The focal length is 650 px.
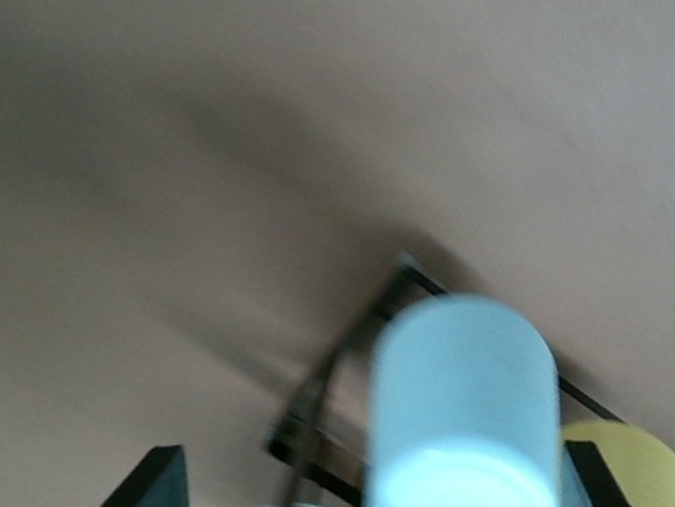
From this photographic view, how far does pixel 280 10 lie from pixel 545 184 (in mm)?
155

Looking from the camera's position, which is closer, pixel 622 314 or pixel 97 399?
pixel 622 314

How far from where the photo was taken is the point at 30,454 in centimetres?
40.1

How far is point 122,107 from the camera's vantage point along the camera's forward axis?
33.1cm

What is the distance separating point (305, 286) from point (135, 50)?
0.472 feet

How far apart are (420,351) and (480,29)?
0.16 metres

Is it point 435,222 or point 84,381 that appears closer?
point 435,222

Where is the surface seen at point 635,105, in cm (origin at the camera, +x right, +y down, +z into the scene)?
(14.6, -7.2, 29.8)

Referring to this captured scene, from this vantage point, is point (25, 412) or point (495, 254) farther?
point (25, 412)

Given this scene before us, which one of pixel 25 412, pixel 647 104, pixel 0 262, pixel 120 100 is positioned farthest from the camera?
pixel 25 412

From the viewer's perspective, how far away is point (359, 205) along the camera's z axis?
332 mm

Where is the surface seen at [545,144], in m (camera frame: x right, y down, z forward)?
(0.104, -0.054, 0.310)

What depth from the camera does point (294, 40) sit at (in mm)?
310

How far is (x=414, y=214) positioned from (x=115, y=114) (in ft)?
0.52

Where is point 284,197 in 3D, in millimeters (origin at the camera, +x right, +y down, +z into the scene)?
(-26, -29, 335)

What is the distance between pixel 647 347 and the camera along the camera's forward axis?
1.104 ft

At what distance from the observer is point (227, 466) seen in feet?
1.28

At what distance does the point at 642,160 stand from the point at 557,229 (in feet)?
0.18

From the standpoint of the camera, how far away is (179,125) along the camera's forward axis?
1.084 feet

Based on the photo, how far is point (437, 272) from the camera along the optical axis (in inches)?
13.29

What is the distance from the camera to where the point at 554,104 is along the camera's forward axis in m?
0.30

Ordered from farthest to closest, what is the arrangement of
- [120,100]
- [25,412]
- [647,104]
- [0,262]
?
[25,412] → [0,262] → [120,100] → [647,104]

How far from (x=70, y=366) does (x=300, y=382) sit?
0.13 meters
